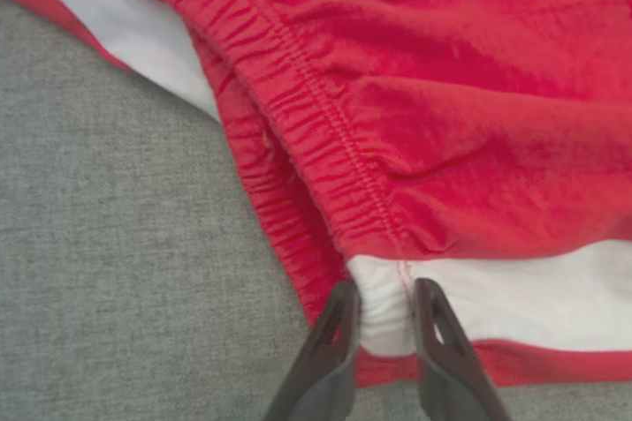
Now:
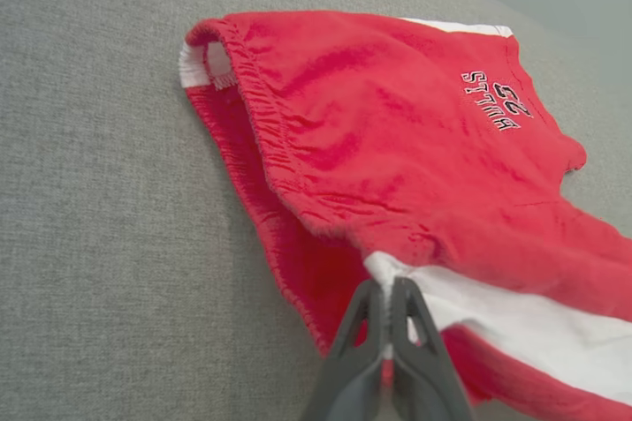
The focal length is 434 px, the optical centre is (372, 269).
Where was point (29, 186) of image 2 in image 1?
[130, 342]
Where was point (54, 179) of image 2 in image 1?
[159, 322]
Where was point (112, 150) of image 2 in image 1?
[228, 252]
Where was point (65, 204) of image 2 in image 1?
[181, 358]
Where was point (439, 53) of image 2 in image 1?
out of view
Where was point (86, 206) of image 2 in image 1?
[208, 354]
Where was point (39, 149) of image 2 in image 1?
[132, 279]
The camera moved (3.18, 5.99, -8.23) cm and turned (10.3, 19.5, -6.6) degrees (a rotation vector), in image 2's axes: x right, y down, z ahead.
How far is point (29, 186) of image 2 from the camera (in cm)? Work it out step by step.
Same point in image 1: (130, 342)
Lens distortion: too large to triangulate
Depth ≈ 16.4 cm
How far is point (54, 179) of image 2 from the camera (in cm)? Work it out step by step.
Same point in image 1: (159, 322)
Lens distortion: too large to triangulate
Depth ≈ 16.9 cm
